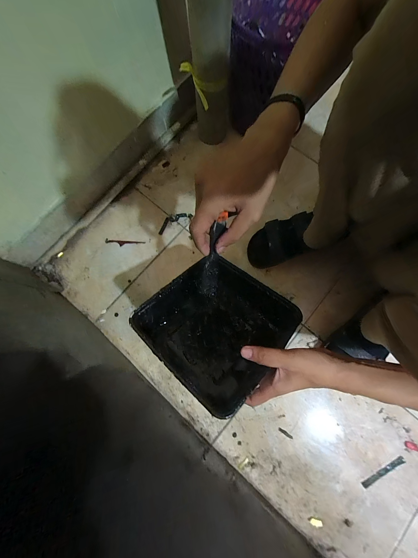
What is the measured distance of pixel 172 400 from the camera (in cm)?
51.2

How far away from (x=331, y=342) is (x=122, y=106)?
74.0cm

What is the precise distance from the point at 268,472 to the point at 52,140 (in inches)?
32.39

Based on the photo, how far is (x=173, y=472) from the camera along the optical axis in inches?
17.83

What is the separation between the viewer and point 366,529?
1.499ft

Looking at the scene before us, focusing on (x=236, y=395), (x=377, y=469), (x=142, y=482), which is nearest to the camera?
(x=236, y=395)

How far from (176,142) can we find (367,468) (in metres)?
0.964

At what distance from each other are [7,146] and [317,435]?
2.820 ft

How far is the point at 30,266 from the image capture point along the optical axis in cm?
55.9

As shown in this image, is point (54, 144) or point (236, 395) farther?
point (54, 144)

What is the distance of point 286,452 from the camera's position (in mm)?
486

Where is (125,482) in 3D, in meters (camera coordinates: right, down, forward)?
(-0.161, 0.395, 0.427)

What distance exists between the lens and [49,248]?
0.569 m

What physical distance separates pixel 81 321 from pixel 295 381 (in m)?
0.487

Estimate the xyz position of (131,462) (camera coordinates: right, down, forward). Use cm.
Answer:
(-15.8, 37.3, 44.8)

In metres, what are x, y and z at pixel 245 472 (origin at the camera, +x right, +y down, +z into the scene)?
(0.080, 0.419, 0.478)

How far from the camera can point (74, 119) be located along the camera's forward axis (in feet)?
1.562

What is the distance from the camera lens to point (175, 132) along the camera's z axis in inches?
25.83

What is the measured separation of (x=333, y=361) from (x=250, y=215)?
216 millimetres

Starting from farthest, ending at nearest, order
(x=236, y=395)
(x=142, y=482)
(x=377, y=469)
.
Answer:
(x=377, y=469), (x=142, y=482), (x=236, y=395)

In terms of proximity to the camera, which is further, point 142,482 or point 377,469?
point 377,469

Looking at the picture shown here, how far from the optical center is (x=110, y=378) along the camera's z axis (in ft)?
1.643

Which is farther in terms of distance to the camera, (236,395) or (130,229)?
(130,229)
